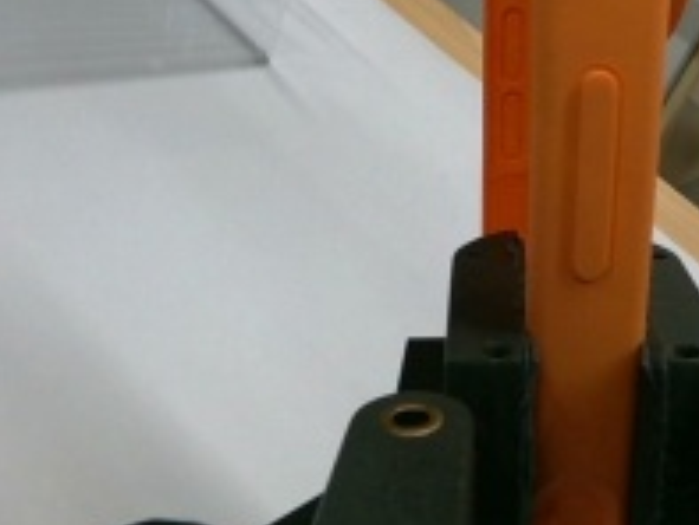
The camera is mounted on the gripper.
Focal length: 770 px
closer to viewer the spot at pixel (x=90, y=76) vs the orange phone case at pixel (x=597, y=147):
The orange phone case at pixel (x=597, y=147)
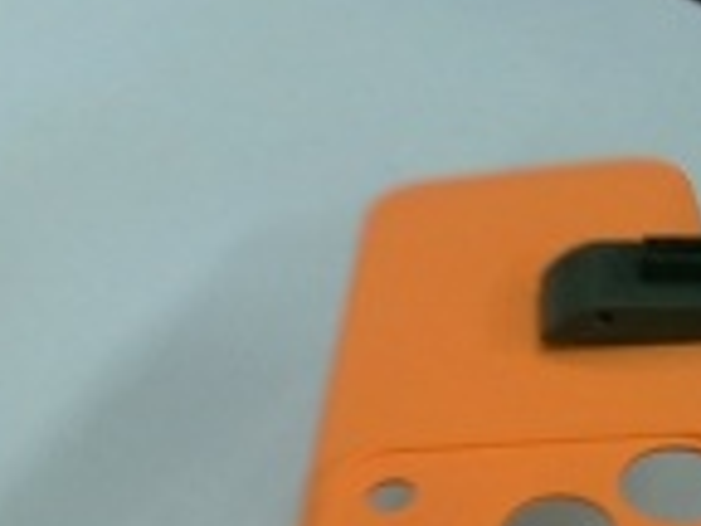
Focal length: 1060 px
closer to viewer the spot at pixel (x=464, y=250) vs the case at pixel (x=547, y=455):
The case at pixel (x=547, y=455)
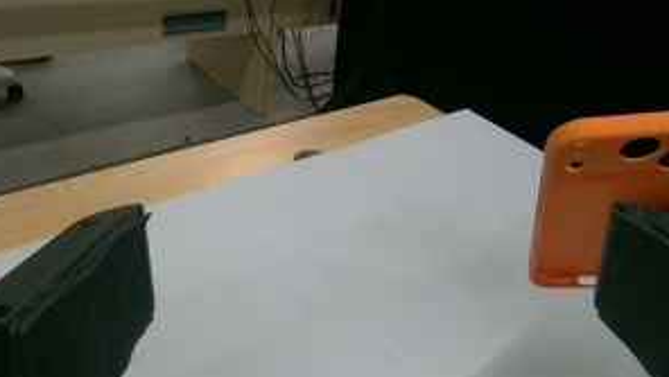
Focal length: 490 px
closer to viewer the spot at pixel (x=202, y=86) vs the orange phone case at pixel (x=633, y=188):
The orange phone case at pixel (x=633, y=188)
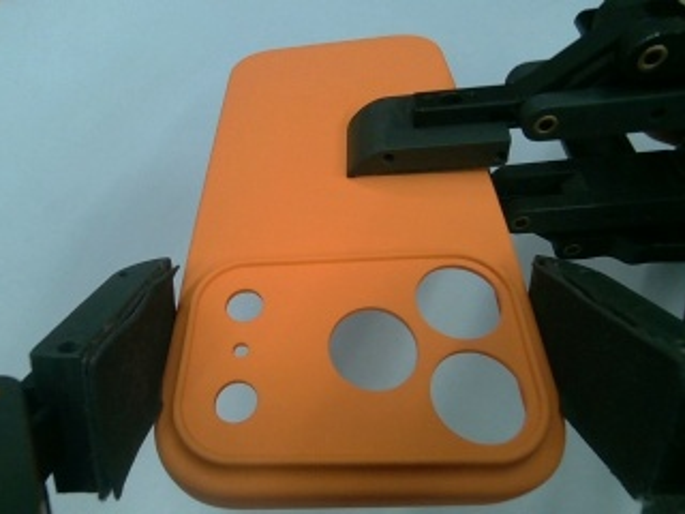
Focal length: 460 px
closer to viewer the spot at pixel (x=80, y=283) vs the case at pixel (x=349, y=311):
The case at pixel (x=349, y=311)
